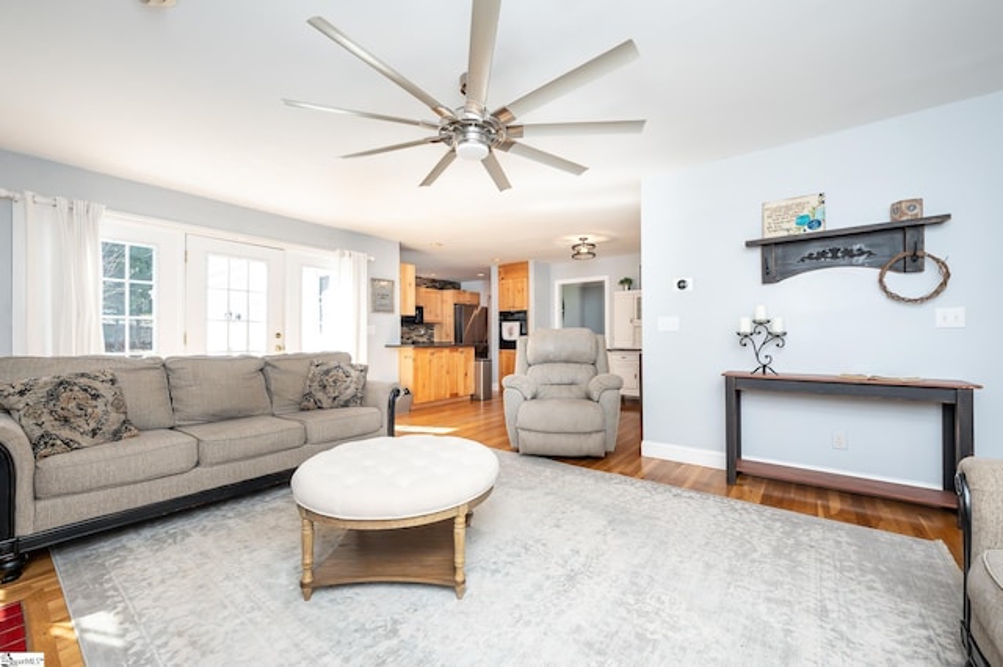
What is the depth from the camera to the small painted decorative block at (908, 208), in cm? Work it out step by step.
Edge pixels: (889, 211), (923, 207)
Physical size across the view ≈ 21.3 cm
Size in pixels = sqrt((923 - 889)^2 + (211 - 207)^2) = 34 px
Focal length ≈ 430 px
Distance from the camera = focal length * physical size / size in pixels = 430 * 21.3 / 34 = 269.4 cm
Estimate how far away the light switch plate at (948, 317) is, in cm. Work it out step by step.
Edge pixels: (935, 317), (966, 317)
Physical size across the view ≈ 18.7 cm
Size in pixels = 966 - 935 = 31 px
Distance from the camera = focal length * physical size / size in pixels = 430 * 18.7 / 31 = 259.4 cm
